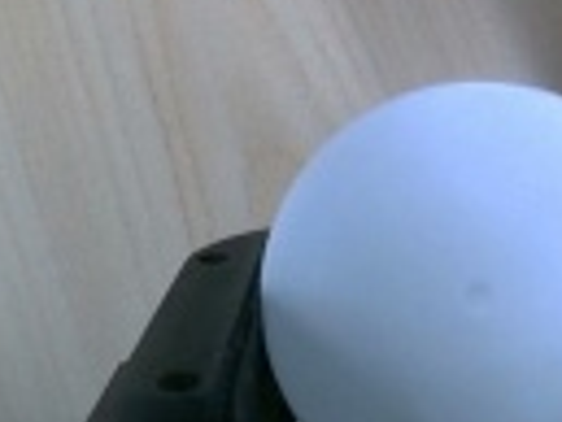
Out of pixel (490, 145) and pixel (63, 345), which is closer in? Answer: pixel (490, 145)
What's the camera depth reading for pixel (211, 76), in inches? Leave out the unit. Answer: 5.8
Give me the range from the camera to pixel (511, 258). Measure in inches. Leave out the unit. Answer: 2.8
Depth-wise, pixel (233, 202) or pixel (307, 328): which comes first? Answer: pixel (307, 328)
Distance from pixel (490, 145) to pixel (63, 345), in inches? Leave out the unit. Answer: 3.6
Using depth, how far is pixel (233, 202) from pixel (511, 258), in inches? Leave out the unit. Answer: 3.1
